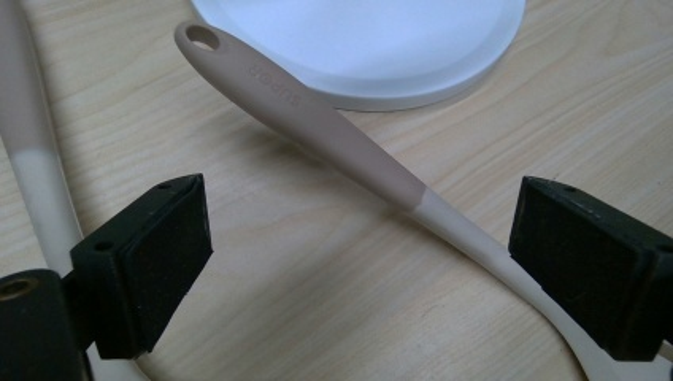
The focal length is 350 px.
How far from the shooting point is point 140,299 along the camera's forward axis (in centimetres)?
6.5

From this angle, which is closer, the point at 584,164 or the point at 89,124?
the point at 89,124

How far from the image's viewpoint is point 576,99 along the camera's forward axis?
0.667 ft

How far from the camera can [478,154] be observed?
183 millimetres

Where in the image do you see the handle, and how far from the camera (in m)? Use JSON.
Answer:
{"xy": [334, 134], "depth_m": 0.136}

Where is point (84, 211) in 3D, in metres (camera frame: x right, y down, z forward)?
(-0.110, 0.009, 0.150)

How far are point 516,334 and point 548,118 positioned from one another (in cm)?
12.1

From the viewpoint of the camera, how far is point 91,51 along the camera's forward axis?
176mm

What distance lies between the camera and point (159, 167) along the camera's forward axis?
0.160m

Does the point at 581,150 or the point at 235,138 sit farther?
the point at 581,150

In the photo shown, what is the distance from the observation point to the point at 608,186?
7.29 inches

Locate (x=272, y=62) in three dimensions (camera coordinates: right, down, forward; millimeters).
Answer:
(-25, -51, 136)

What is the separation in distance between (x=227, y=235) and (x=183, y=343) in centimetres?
4.6

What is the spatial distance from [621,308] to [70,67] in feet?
0.763

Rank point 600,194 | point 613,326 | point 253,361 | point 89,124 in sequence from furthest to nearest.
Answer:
point 600,194, point 89,124, point 253,361, point 613,326

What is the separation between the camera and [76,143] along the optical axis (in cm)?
15.9

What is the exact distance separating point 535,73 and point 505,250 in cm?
11.7

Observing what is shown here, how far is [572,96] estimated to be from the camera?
204mm
